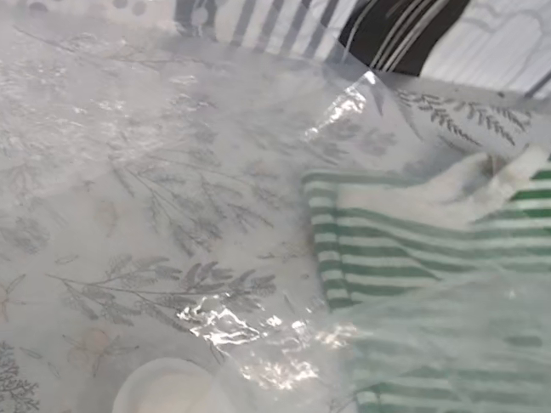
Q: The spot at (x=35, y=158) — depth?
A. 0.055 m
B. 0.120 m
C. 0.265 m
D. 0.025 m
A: C. 0.265 m
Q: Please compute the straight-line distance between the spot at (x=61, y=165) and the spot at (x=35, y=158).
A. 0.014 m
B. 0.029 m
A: A. 0.014 m
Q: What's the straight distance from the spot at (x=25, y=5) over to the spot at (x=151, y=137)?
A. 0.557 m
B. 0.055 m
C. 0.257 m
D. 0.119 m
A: D. 0.119 m
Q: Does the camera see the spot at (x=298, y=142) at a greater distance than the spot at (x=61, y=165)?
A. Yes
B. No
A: A. Yes
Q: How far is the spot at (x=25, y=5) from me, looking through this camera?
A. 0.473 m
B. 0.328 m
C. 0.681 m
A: B. 0.328 m
